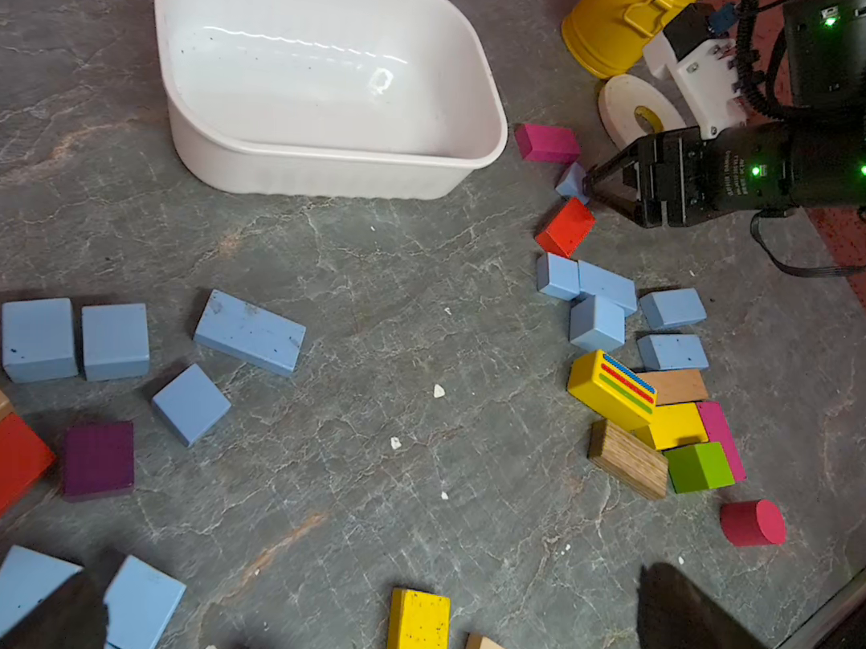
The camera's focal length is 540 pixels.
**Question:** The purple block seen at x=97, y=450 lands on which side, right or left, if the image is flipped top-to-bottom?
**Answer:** left

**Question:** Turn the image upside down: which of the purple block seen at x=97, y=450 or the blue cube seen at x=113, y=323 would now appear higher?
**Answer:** the purple block

